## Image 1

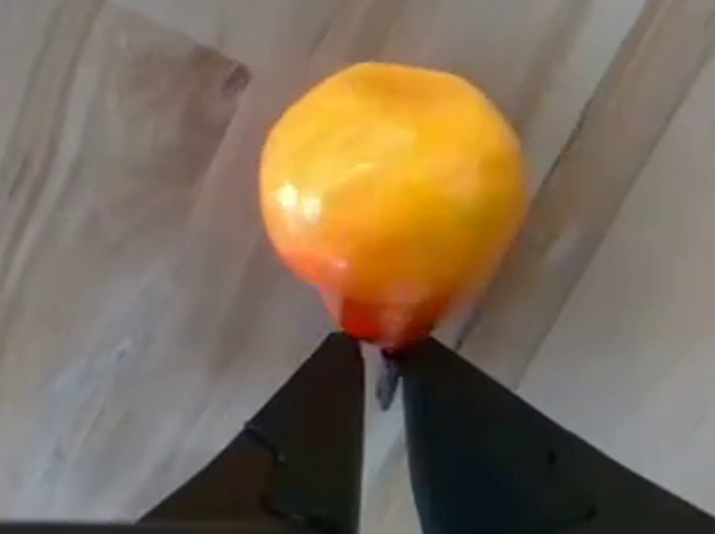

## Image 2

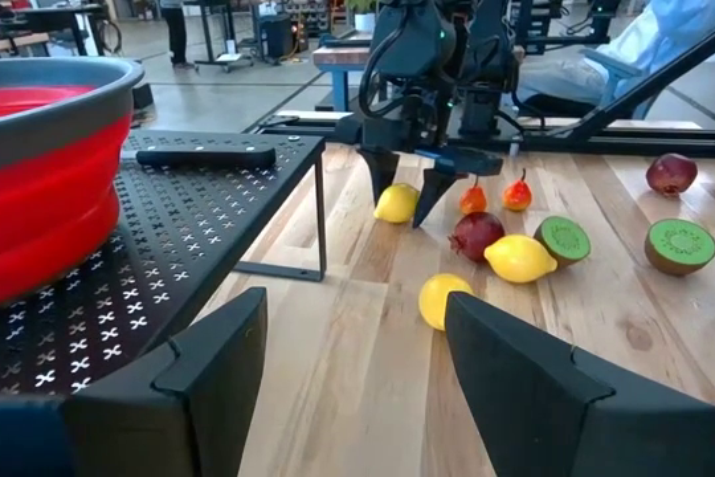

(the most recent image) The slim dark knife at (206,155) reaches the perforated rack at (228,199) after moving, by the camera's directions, 2.4 centimetres right, 3.5 centimetres down and 4.2 centimetres back.
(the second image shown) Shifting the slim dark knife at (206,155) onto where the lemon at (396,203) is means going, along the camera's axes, 16.6 centimetres right, 1.7 centimetres down and 18.1 centimetres forward.
